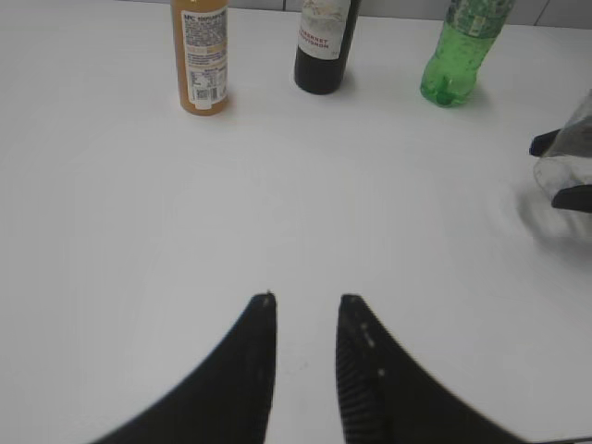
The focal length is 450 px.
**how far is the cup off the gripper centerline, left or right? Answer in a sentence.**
With respect to the gripper tips, the lateral displacement of the cup is 20.7 centimetres to the right.

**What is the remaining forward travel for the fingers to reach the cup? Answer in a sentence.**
The forward distance from the fingertips along the gripper's pointing direction to the cup is 24.9 centimetres.

